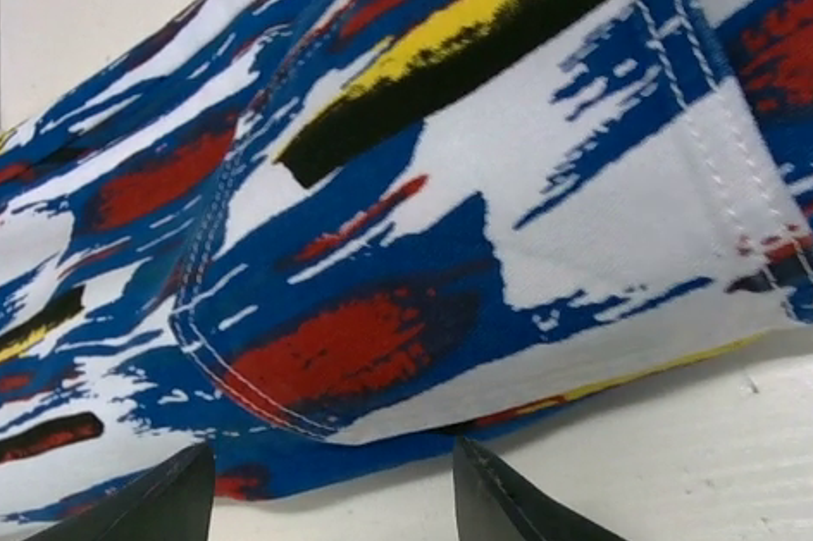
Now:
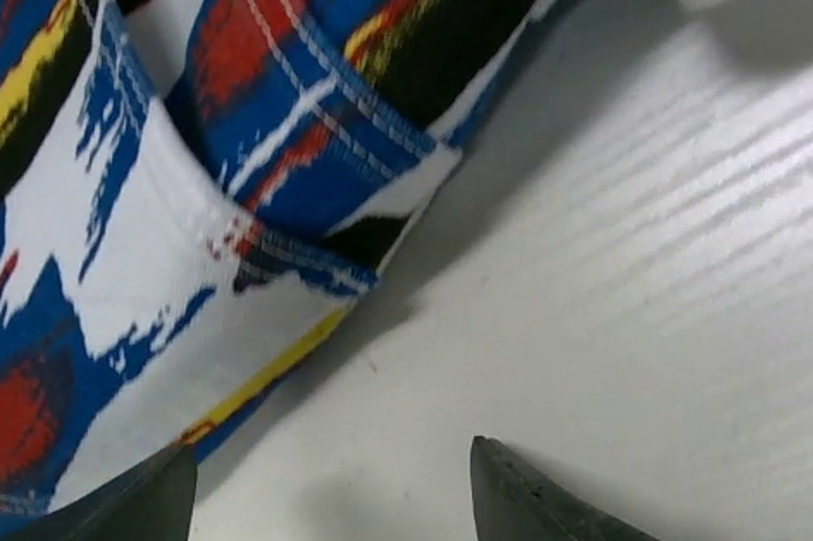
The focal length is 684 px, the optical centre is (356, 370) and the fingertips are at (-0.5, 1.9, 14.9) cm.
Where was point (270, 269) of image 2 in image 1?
[780, 278]
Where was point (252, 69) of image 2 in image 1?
out of view
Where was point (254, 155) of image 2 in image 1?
out of view
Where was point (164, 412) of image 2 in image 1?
[549, 380]
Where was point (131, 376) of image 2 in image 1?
[554, 338]
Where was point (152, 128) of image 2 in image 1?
[716, 107]
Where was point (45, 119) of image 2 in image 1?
[511, 51]
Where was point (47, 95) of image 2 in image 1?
[521, 27]
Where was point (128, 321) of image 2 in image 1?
[574, 284]
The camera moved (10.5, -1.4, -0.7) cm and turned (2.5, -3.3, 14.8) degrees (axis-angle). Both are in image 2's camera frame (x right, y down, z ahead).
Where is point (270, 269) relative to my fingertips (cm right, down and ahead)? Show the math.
In image 1: (780, 278)
Lens distortion: small
With the camera's turn undone = (780, 278) rotated by (-2.5, 3.3, -14.8) degrees = (797, 192)
Disparity in x = 797 − 270 = 527 px
Pixels from centre = 797 − 356 = 441 px
Depth = (focal length × move right − pixels from centre × move ahead) / disparity = (684 × 10.5 − 441 × (-0.7)) / 527 = (7182 − (-308.7)) / 527 = 7490.7 / 527 = 14.2 cm
Right of the camera = (x − centre x) × depth / focal length = (270 − 356) × 14.2 / 684 = -1.8 cm
Down from the camera = (y − centre y) × depth / focal length = (269 − 370) × 14.2 / 684 = -2.1 cm
From the fingertips = (right, down, depth) − fingertips = (-1.8, -2.1, 14.2) − (-0.5, 1.9, 14.9) = (-1.3, -4.0, -0.7) cm
Would closing now pinch that exact spot? no
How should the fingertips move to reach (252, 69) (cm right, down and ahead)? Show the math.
In image 1: out of view, so can't triangulate
Depth ≈ 13.1 cm
Right of the camera = (x − centre x) × depth / focal length = (252 − 356) × 13.1 / 684 = -2.0 cm
Down from the camera = (y − centre y) × depth / focal length = (69 − 370) × 13.1 / 684 = -5.8 cm
From the fingertips = (right, down, depth) − fingertips = (-2.0, -5.8, 13.1) − (-0.5, 1.9, 14.9) = (-1.5, -7.7, -1.8) cm
Would closing now pinch that exact spot? no
